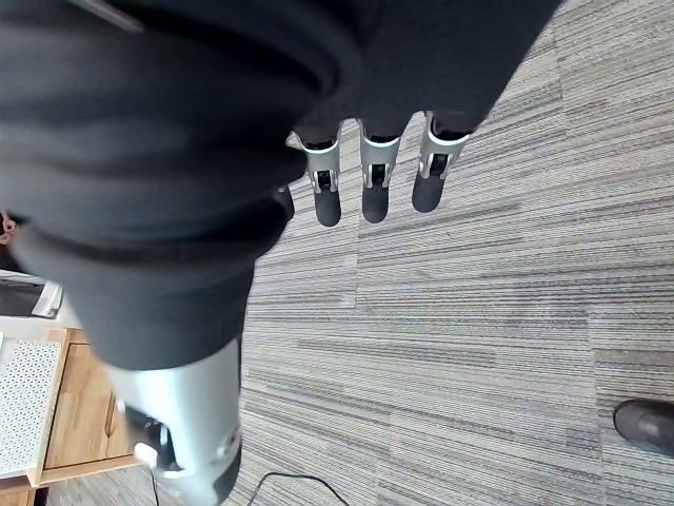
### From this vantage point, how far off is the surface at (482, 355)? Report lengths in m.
About 0.557 m.

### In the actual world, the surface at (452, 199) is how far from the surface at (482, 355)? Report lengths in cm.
It comes to 28.5 cm.

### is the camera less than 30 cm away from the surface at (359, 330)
nope

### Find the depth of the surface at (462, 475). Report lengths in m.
Approximately 0.552 m.

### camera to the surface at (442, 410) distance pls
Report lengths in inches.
Around 23.0 in.

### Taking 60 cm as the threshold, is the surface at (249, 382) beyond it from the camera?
yep

